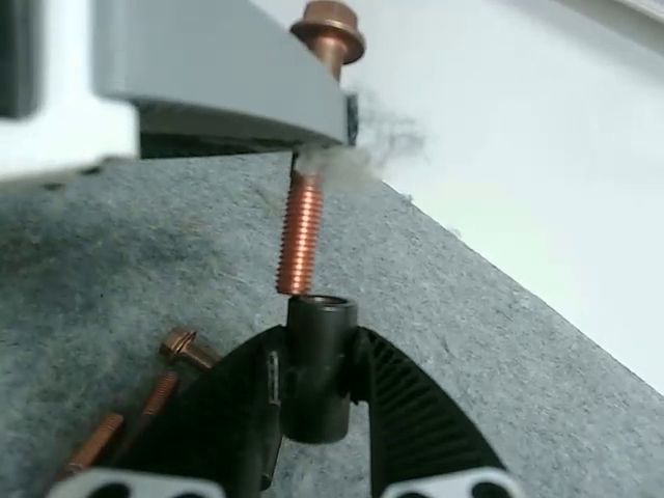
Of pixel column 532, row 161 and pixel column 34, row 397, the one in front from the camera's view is pixel column 34, row 397.
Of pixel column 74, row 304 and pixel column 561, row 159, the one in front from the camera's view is pixel column 74, row 304.
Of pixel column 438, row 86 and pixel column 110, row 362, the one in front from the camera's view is pixel column 110, row 362.
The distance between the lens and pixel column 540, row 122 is 0.420 m.
